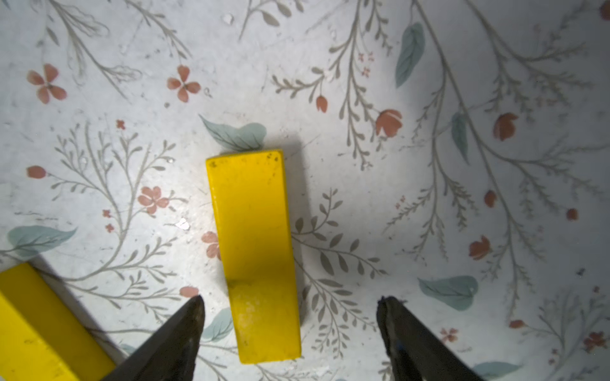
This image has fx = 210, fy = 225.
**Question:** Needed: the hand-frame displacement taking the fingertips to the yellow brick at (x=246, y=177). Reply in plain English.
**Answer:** Using the gripper's own axes, the move from the fingertips to the yellow brick at (x=246, y=177) is 2.0 centimeters left, 5.5 centimeters up and 1.1 centimeters forward.

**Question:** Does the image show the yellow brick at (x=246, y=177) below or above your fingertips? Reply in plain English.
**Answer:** In the image, the yellow brick at (x=246, y=177) is above the fingertips.

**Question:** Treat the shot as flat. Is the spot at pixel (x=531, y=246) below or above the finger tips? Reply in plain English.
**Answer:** The spot at pixel (x=531, y=246) appears above the finger tips in the shot.

